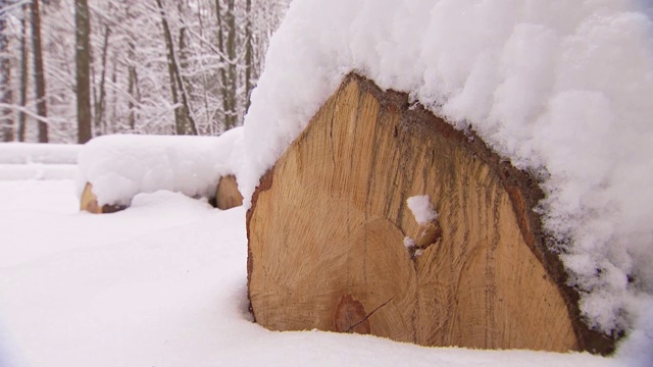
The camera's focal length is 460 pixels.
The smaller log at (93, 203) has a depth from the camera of 2.75 meters.
